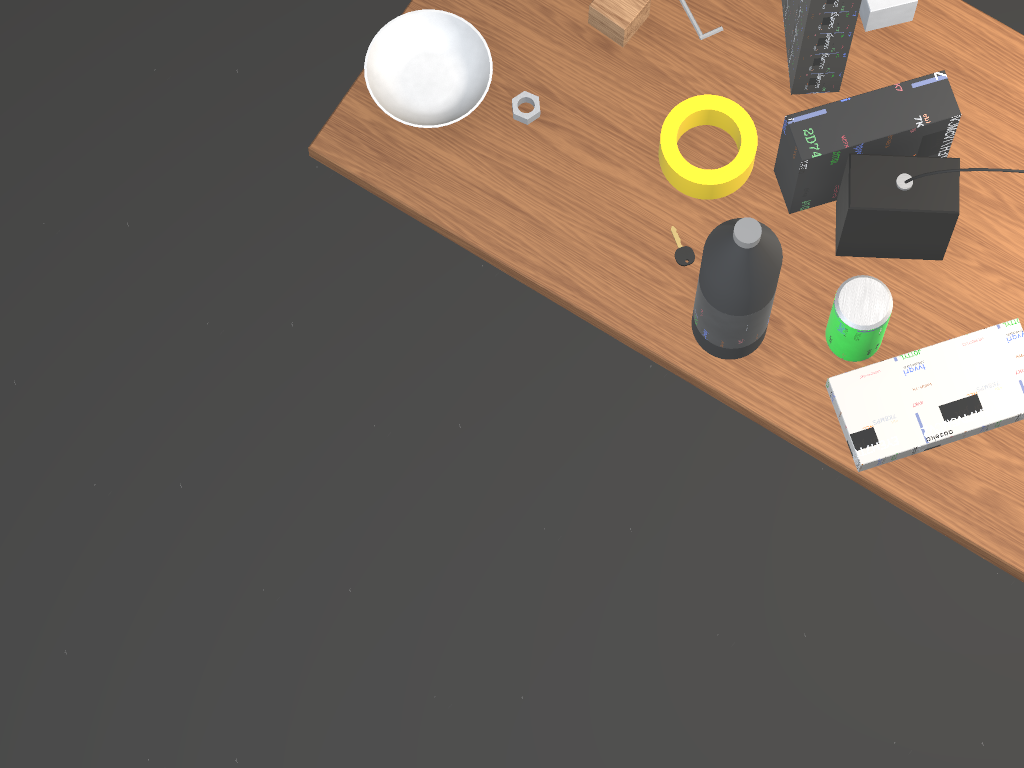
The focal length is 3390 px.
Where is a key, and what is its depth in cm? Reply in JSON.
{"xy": [682, 251], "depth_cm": 397.6}
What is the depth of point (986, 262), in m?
3.977
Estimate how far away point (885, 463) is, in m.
3.900
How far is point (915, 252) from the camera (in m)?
3.954
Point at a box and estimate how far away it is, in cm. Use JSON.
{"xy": [931, 395], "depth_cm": 389.6}
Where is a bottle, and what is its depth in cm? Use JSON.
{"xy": [736, 288], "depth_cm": 371.4}
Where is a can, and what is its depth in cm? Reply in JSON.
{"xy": [859, 318], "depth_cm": 382.6}
